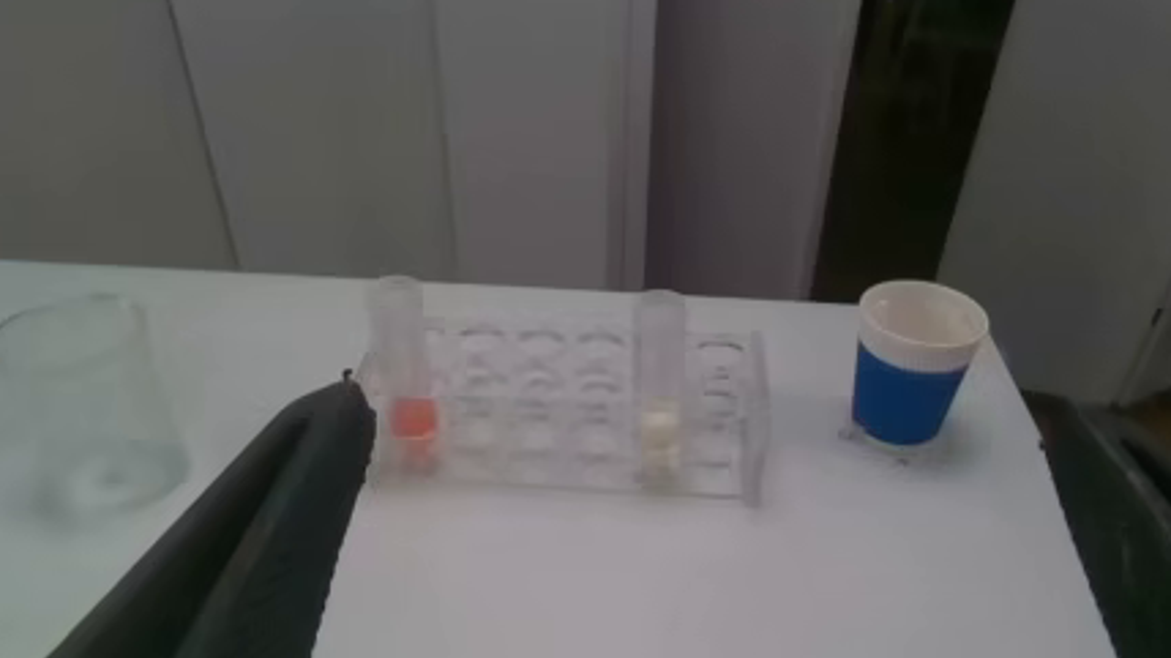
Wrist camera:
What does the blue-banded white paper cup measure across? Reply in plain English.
6.2 centimeters or so.
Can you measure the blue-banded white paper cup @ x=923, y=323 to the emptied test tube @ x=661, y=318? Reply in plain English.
Close to 17.8 centimeters.
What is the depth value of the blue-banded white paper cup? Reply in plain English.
Depth: 55.0 centimeters.
